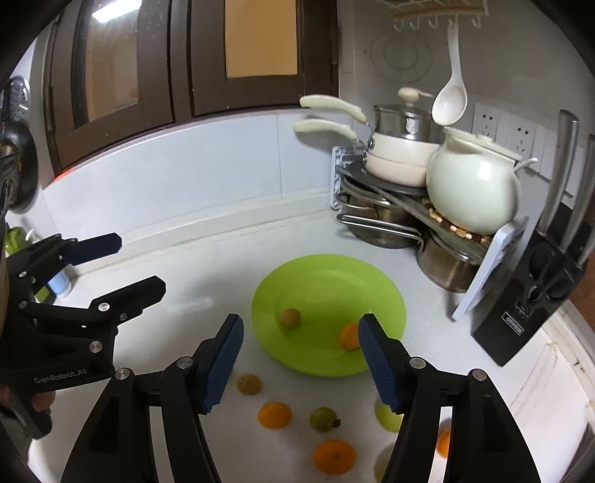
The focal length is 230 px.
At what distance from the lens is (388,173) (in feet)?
1.23

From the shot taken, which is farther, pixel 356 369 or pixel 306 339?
pixel 306 339

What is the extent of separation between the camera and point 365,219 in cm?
40.3

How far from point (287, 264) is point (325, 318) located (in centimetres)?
11.8

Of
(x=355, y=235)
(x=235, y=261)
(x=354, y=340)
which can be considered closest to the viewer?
(x=354, y=340)

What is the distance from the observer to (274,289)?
351mm

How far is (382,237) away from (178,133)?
45.7cm

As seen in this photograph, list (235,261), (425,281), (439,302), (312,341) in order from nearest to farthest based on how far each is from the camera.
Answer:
1. (312,341)
2. (439,302)
3. (425,281)
4. (235,261)

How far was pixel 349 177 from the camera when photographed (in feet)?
1.48

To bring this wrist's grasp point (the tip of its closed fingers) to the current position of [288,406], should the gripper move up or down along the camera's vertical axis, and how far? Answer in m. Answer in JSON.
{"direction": "down", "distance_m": 0.136}

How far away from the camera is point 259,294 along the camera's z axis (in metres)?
0.34

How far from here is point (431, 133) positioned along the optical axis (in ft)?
1.05

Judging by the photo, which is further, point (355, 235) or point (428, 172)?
point (355, 235)

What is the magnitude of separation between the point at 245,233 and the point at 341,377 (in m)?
0.37

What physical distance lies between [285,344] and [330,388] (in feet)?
0.27

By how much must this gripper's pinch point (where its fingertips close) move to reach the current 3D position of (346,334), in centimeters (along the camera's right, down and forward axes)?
(5.5, 6.0, 13.8)

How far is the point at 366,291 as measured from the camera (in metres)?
0.35

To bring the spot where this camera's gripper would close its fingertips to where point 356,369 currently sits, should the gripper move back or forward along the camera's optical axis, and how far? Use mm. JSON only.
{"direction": "forward", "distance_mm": 109}

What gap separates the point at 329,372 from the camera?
0.782 feet

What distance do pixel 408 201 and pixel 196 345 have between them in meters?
0.40

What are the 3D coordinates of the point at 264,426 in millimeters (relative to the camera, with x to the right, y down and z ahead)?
(-38, 181, 191)

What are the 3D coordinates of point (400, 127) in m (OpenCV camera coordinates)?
(0.178, -0.228, 0.337)

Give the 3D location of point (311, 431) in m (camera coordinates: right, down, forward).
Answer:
(0.011, 0.192, 0.196)

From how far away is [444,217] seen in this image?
0.28 metres

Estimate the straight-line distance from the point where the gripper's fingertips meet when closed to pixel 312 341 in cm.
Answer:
17.7

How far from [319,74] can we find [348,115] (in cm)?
13.7

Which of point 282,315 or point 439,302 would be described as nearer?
point 282,315
